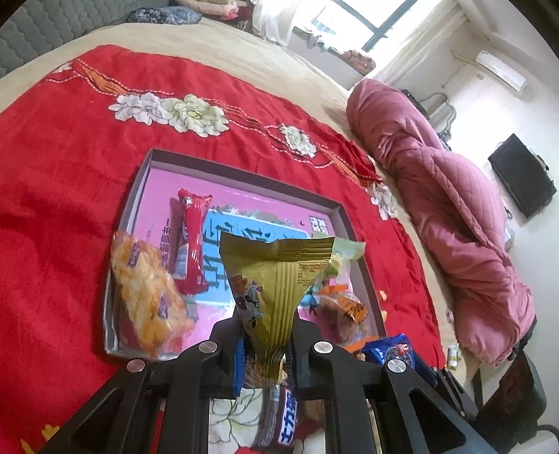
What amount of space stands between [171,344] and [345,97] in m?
1.459

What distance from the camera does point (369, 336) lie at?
9.65 inches

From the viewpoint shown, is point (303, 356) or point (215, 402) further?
point (215, 402)

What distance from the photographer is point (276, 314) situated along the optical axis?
0.258ft

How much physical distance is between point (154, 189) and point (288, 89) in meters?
0.666

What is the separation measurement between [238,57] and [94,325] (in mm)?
891

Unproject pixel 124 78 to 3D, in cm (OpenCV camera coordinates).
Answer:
(-28.3, -28.6, 31.1)

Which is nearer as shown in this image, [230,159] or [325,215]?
[230,159]

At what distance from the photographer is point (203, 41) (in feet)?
2.195

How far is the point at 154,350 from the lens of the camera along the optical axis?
0.124 meters

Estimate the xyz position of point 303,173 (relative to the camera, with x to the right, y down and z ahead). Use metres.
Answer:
(0.044, -0.097, 0.421)

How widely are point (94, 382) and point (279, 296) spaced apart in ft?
0.521

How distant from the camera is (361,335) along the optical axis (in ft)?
0.781

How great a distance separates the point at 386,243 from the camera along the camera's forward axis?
45.7 centimetres

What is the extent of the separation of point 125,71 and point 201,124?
0.741 ft

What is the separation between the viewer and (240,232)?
0.271 meters

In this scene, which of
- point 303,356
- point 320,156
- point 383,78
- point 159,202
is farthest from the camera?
point 383,78

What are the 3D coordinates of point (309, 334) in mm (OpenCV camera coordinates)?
(12, 41, 85)

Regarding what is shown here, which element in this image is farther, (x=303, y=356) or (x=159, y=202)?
(x=159, y=202)

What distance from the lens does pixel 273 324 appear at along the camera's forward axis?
0.079m

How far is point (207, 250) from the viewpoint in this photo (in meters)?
0.234

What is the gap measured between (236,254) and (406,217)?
0.701 m

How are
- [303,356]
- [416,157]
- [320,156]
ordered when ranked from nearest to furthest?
[303,356], [320,156], [416,157]
